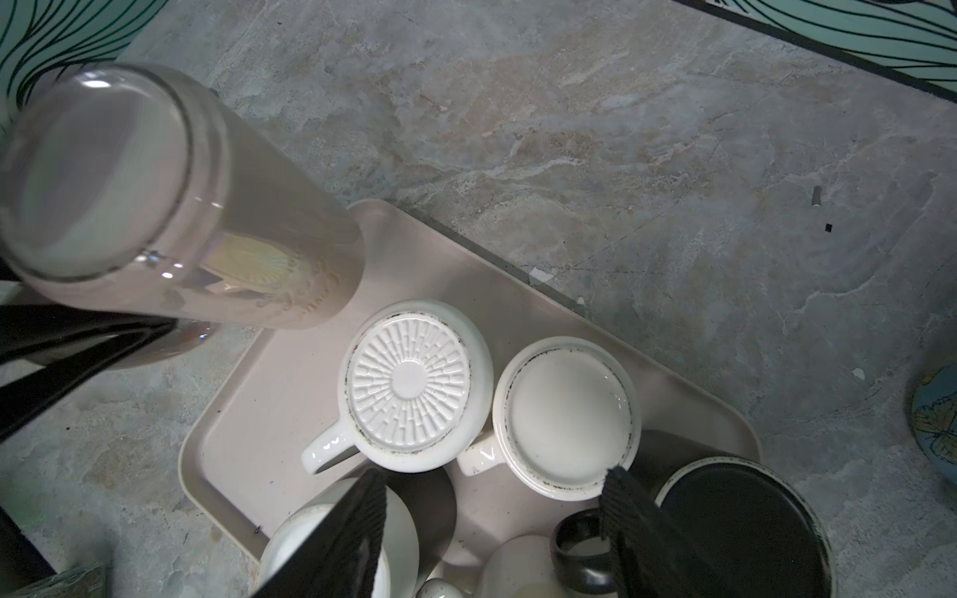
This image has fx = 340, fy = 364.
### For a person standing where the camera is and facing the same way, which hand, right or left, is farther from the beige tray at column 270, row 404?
right

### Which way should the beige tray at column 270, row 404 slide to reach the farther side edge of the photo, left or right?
right

